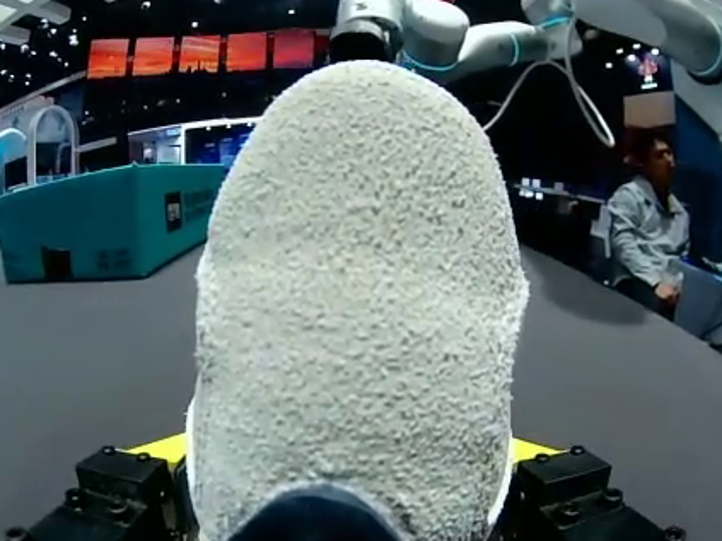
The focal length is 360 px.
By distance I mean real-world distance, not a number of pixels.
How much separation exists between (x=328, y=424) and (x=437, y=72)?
62.1 cm

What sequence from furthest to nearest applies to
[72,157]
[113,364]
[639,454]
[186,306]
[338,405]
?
[72,157]
[186,306]
[113,364]
[639,454]
[338,405]

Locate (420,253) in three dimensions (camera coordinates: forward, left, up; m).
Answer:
(0.062, -0.010, 0.003)

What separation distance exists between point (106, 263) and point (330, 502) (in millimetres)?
459

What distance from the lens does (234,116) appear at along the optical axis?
4506mm

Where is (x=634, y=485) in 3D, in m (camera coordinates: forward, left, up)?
(0.107, -0.126, -0.094)

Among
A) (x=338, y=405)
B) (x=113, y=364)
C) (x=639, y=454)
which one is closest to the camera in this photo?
(x=338, y=405)

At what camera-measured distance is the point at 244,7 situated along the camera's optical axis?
158.07 inches

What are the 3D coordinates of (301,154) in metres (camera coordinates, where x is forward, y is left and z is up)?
(0.064, 0.011, 0.022)

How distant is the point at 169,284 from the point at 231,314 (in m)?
0.371

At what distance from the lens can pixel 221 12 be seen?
3967 mm

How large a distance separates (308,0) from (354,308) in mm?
5732

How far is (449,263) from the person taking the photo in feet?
0.203

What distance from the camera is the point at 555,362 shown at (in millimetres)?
224

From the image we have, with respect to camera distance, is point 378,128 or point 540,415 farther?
point 540,415

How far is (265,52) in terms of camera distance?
4342 mm

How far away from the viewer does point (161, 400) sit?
171 mm

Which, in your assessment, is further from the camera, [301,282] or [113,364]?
[113,364]

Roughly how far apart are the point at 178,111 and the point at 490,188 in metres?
5.426

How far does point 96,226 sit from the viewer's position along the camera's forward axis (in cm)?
36.4

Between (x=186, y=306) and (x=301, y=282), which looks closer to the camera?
(x=301, y=282)

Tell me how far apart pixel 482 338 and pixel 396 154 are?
1.43 inches

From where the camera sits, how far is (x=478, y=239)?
0.208ft
